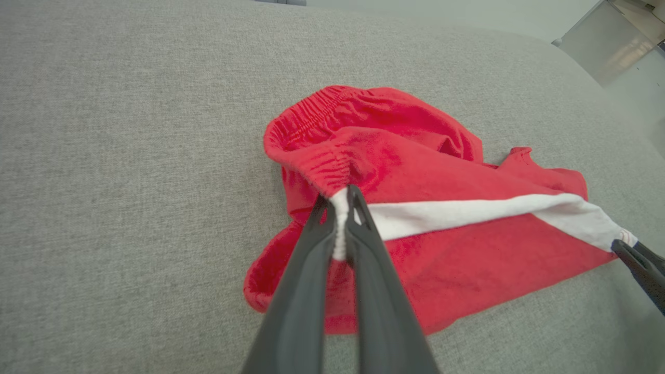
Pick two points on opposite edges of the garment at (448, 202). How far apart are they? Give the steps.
True size ≈ 13.9 cm
Opposite edges: (431, 332), (459, 123)
Size in pixels = √((459 − 431)² + (332 − 123)²) = 211 px
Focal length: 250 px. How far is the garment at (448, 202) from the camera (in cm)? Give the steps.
Distance = focal length × true size / size in pixels = 250 × 13.9 / 211 = 16.5 cm
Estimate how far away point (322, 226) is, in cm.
8.1
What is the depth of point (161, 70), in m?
0.181
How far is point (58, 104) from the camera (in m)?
0.149
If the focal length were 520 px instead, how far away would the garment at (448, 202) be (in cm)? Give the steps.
Distance = focal length × true size / size in pixels = 520 × 13.9 / 211 = 34.3 cm
